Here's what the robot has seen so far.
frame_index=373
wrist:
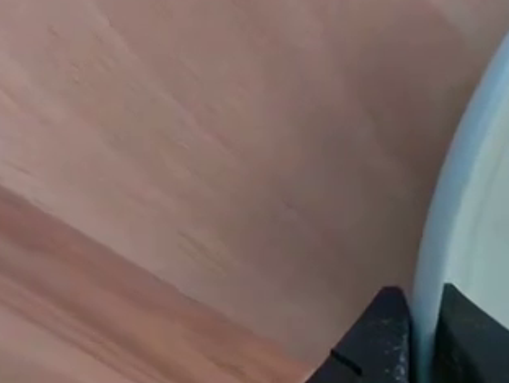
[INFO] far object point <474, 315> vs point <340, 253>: point <340, 253>
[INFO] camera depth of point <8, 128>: 247 mm
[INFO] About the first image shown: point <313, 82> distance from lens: 259 mm
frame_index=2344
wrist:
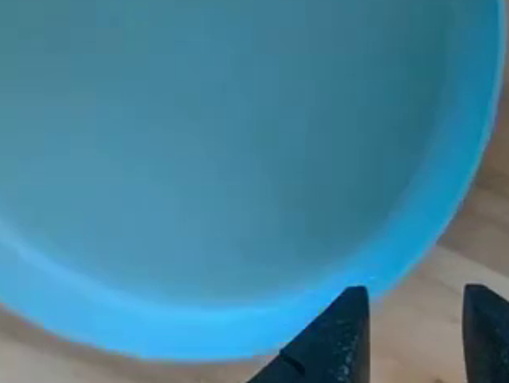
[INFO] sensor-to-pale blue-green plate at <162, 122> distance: 178 mm
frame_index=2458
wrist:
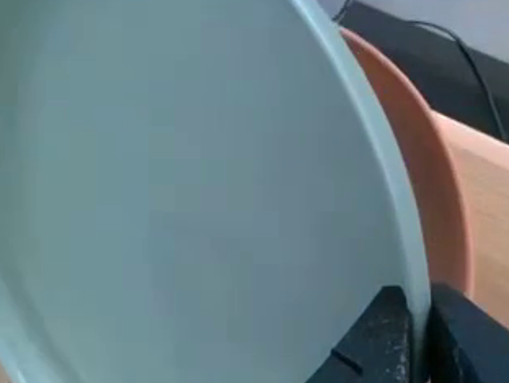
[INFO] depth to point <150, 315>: 166 mm
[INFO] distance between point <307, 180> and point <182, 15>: 49 mm
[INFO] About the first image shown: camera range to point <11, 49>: 239 mm
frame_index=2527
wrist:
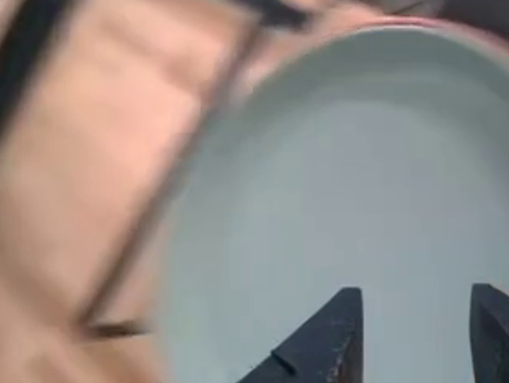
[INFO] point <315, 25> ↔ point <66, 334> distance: 375 mm
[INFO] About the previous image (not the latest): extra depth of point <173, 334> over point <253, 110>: 39 mm
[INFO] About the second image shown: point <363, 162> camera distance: 164 mm
